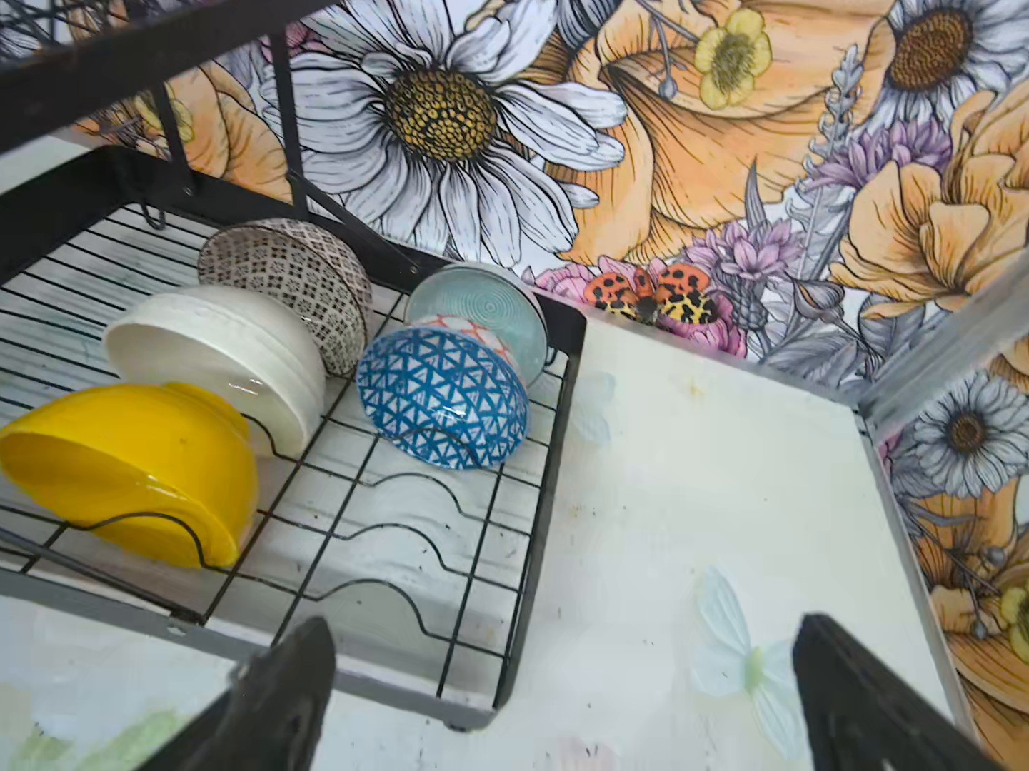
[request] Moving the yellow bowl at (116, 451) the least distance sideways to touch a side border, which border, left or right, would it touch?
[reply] Left
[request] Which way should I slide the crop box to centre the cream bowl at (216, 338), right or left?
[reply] Left
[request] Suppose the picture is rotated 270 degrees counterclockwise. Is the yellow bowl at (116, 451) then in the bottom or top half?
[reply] Top
